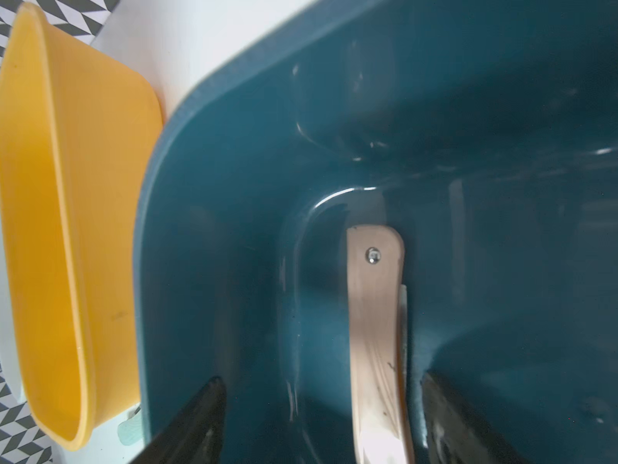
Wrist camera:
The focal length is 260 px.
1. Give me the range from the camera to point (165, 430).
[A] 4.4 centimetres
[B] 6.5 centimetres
B
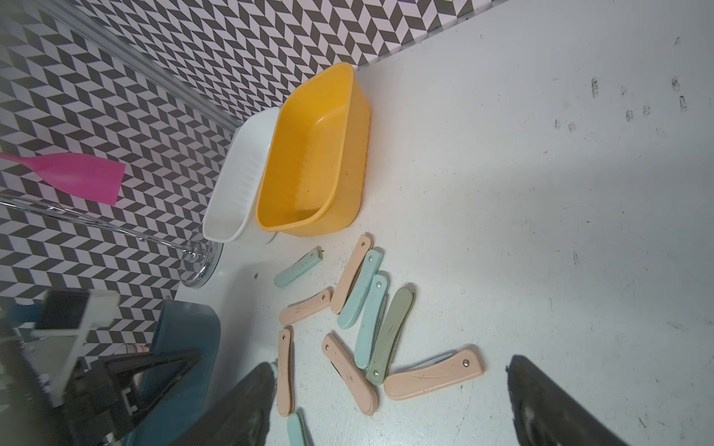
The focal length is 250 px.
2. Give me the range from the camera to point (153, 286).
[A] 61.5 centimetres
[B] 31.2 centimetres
A
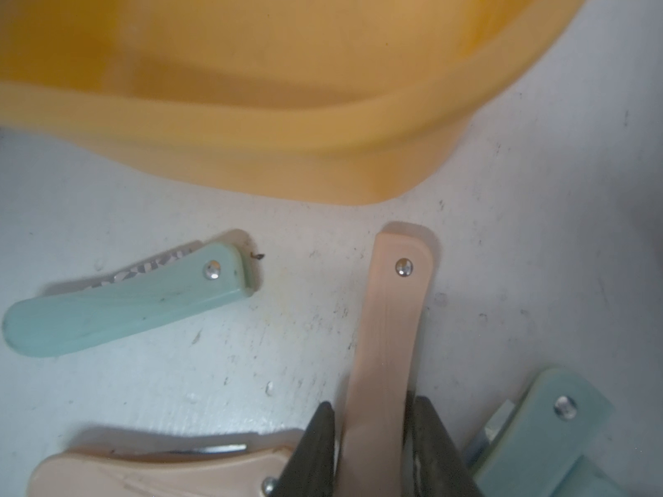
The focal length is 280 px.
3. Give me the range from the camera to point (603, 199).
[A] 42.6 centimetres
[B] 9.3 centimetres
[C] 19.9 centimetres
B
